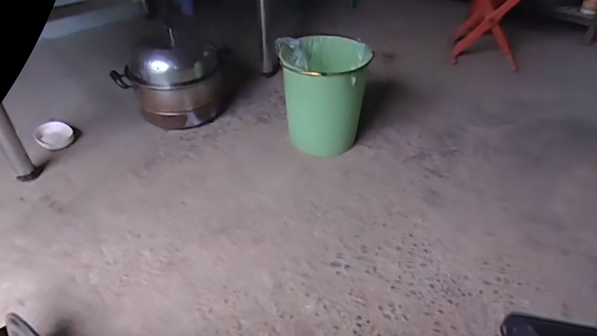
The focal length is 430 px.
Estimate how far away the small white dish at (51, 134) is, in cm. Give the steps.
Opposite edges: (32, 135), (75, 135)
True size ≈ 12.7 cm
Size in pixels = 75 − 32 = 43 px
Distance from the camera = focal length × true size / size in pixels = 430 × 12.7 / 43 = 127.0 cm
